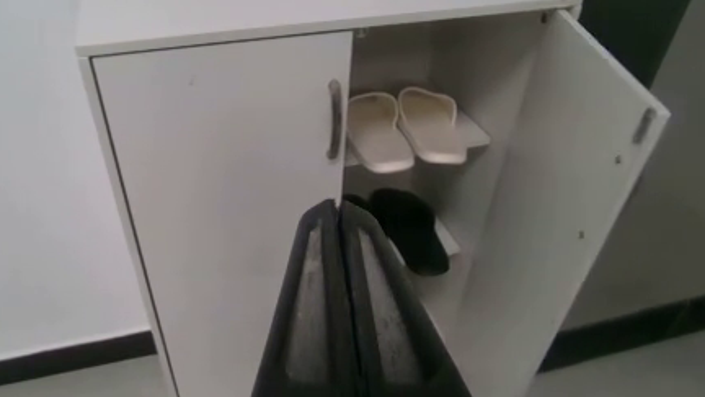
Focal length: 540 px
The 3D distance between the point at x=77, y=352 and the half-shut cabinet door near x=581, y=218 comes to 37.4 inches.
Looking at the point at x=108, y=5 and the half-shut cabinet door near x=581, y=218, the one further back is the half-shut cabinet door near x=581, y=218.
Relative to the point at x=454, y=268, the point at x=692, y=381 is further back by 12.8 inches.
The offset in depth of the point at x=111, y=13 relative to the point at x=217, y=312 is -7.8 inches.
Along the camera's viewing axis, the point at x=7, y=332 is 37.0 inches out.
